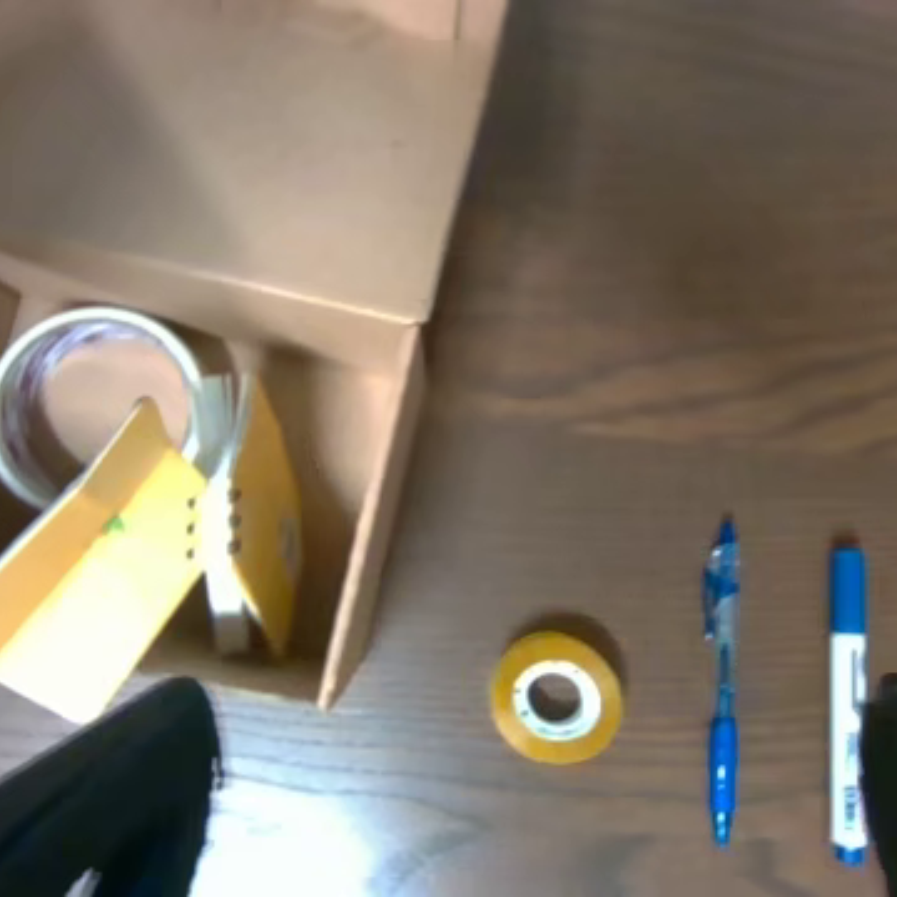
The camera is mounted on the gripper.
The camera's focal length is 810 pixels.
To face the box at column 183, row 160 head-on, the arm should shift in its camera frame up.
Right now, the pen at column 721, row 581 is 29.1 centimetres from the gripper tips.
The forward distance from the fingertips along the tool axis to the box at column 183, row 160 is 23.1 centimetres.
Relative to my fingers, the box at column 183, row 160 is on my left.
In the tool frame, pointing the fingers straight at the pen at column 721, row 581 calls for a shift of 8.5 centimetres right and 14.0 centimetres down.
